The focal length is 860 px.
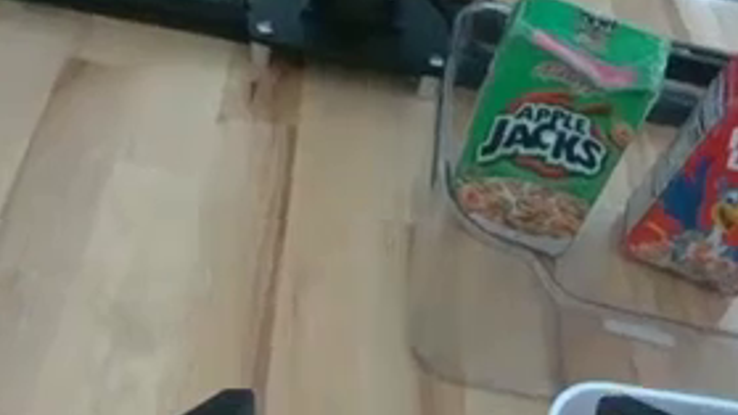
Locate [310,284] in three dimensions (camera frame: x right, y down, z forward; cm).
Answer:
(-2.9, 3.9, 42.5)

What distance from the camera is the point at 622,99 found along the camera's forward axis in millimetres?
394

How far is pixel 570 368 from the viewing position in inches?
16.68

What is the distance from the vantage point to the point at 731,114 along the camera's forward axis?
0.401 meters

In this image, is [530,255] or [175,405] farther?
[530,255]

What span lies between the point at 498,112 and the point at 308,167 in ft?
0.384

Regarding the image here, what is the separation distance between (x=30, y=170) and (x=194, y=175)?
0.270 ft

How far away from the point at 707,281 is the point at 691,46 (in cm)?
22.1

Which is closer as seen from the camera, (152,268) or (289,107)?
(152,268)

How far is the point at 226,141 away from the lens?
483 mm

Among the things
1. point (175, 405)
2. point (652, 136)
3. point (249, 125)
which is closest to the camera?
point (175, 405)

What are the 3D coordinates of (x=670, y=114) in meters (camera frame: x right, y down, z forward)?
(0.202, -0.061, 0.582)

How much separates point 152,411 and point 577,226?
0.770 ft

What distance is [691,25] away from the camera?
679 mm

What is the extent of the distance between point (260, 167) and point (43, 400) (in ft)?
0.579

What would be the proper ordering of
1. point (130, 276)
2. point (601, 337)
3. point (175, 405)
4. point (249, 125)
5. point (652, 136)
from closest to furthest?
point (175, 405) → point (130, 276) → point (601, 337) → point (249, 125) → point (652, 136)

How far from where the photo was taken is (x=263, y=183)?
1.530ft

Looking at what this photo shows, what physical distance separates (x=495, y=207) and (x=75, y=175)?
22.0 cm

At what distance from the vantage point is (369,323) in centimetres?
41.6

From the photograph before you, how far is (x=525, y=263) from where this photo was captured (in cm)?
46.8

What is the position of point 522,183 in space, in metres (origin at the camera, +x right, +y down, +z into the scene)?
(0.078, -0.011, 0.441)

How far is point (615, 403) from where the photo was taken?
0.329ft

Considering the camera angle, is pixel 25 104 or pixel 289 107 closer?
pixel 25 104
